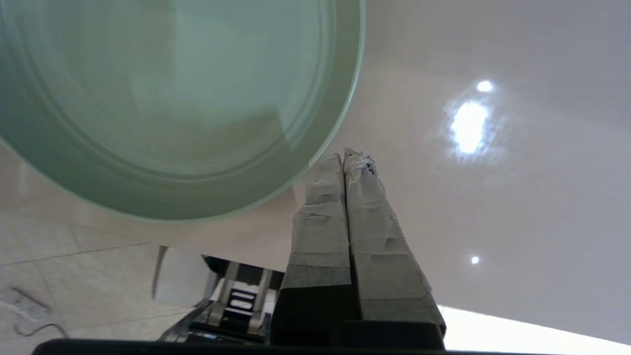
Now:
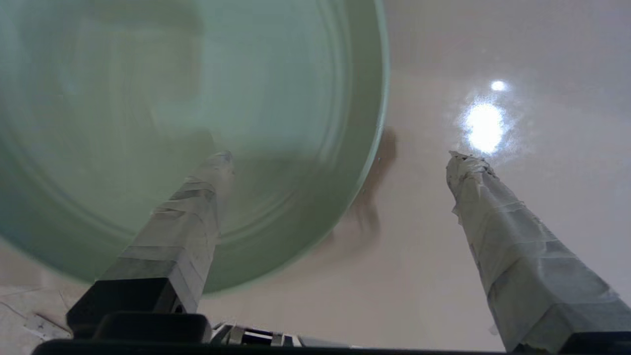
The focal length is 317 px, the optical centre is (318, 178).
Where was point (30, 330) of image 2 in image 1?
[6, 304]
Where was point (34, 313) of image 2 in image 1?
[11, 288]
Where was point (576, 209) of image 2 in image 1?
[512, 162]
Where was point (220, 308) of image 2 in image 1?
[211, 238]
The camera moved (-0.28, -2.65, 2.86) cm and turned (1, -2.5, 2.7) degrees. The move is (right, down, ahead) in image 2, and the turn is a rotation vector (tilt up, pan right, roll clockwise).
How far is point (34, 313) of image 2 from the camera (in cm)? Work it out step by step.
Match in image 1: (11, 288)
Lens distortion: small
Without the rotation = (11, 288) rotated by (-1, 2.5, -2.7) degrees = (40, 303)
Disparity in y = 303 - 313 = -10 px
Pixels from centre = 303 - 178 = 125 px
Depth = (focal length · move down - pixels from centre · move ahead) / disparity = (317 · (-2.65) - 125 · 2.86) / (-10) = (-840.05 - 357.5) / (-10) = -1197.55 / (-10) = 119.8 cm
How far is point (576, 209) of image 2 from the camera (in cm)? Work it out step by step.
Match in image 1: (512, 162)
Lens distortion: small
Without the rotation = (512, 162) rotated by (-1, 2.5, -2.7) degrees = (530, 157)
Disparity in y = 157 - 209 = -52 px
Pixels from centre = 157 - 178 = -21 px
Depth = (focal length · move down - pixels from centre · move ahead) / disparity = (317 · (-2.65) - (-21) · 2.86) / (-52) = (-840.05 - (-60.06)) / (-52) = -779.99 / (-52) = 15.0 cm
